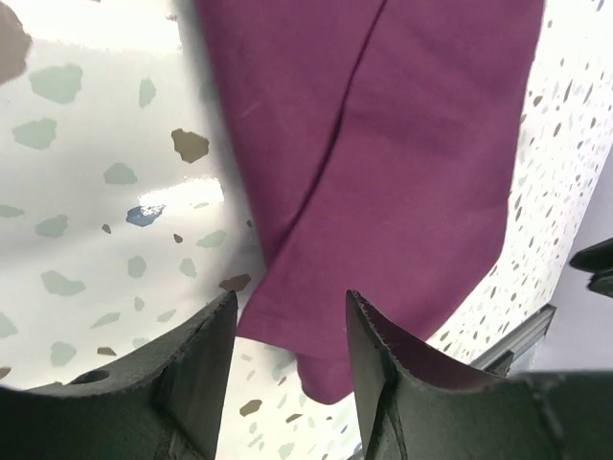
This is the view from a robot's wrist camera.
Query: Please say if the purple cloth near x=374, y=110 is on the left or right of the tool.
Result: right
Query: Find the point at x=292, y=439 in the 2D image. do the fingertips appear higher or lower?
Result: higher
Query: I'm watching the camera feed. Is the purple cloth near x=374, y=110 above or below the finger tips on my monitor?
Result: above
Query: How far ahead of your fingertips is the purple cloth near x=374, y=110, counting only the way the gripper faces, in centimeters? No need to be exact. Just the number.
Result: 11
